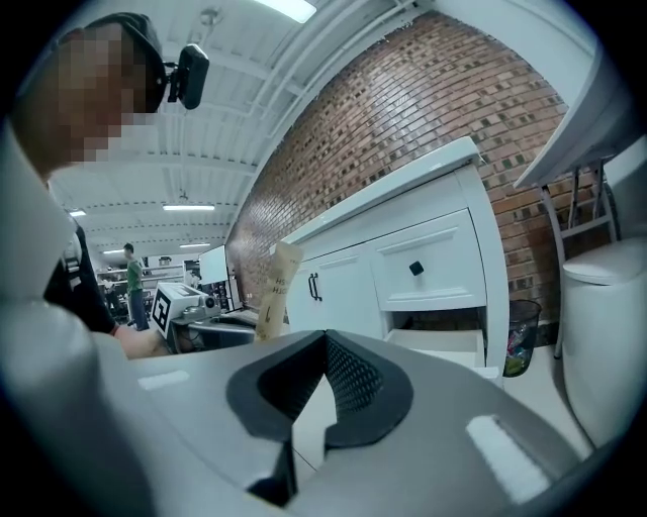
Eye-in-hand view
Q: Depth of pixel column 303, row 200 from the viewer (feet)? Roughly is fine. Format: JSON
A: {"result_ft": 5}
Q: Tell me the distance between the camera and pixel column 312, row 198. Answer in feet. Roughly is fine. Format: JSON
A: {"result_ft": 4}
Q: Tell which is farther away: pixel column 436, row 286 or pixel column 232, row 301. Format: JSON
A: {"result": "pixel column 232, row 301"}
Q: Estimate depth: pixel column 321, row 132. Answer in feet. Roughly is fine. Format: JSON
A: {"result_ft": 4}
Q: depth of pixel column 213, row 254
Answer in feet. Roughly is fine. Format: JSON
A: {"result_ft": 11}
Q: Can you tell how far pixel column 224, row 234 is from the camera (feet)? Roughly is fine. Format: JSON
A: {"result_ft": 15}
Q: How far would I have to move to get from pixel column 224, row 234 to pixel column 303, row 200 in a straight line (feet)? Roughly is fine. Format: JSON
A: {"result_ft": 14}
